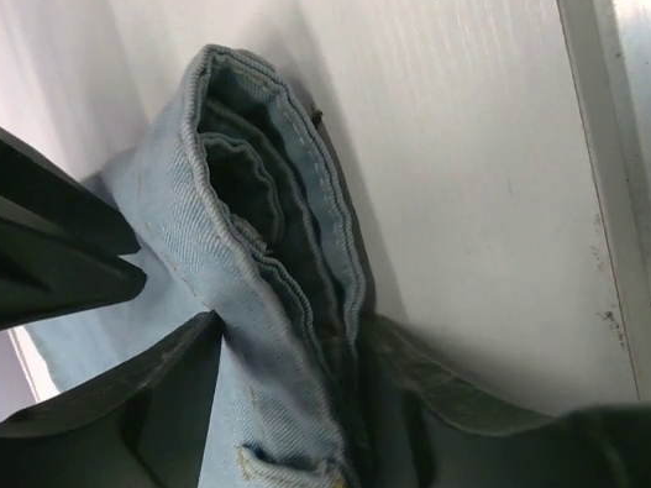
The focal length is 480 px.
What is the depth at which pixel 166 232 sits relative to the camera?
0.137 metres

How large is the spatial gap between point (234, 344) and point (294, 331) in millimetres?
22

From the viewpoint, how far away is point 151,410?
0.278 feet

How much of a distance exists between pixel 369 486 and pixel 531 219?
0.082 metres

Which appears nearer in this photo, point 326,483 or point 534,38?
point 534,38

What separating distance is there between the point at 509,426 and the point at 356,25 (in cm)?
10.1

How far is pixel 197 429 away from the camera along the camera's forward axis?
119 millimetres

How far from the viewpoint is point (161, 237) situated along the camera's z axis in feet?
0.463

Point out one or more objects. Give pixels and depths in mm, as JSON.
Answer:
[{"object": "skirt", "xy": [278, 237], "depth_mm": 138}]

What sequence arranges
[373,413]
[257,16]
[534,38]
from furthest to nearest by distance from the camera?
[257,16] → [373,413] → [534,38]

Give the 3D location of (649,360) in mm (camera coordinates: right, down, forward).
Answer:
(64, 23, 96)

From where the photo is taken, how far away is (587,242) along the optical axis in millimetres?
99

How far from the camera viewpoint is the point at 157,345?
4.37 inches

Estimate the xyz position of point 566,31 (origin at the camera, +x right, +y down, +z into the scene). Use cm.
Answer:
(4.5, -3.9, 9.3)

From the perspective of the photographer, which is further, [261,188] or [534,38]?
[261,188]

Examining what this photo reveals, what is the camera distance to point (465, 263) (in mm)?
119

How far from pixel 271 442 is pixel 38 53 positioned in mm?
268

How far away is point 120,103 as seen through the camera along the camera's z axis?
0.728ft
